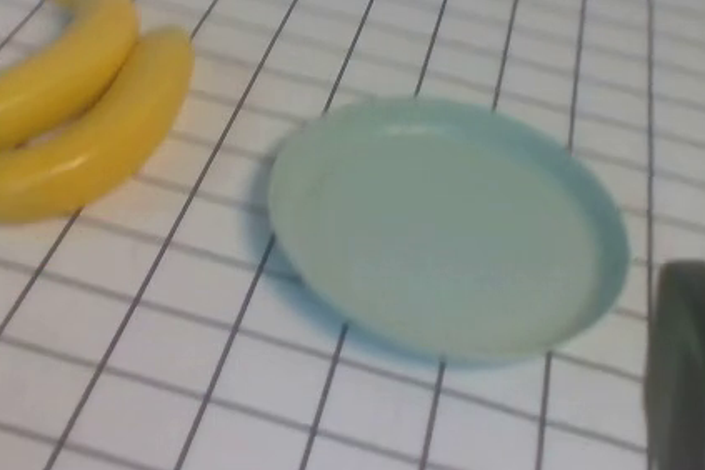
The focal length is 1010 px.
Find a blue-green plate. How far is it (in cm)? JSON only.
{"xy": [439, 220], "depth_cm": 54.5}
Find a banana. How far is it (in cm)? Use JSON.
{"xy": [5, 109], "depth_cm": 51.4}
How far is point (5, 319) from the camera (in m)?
0.470
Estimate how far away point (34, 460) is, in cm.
42.0
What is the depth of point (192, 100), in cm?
60.0
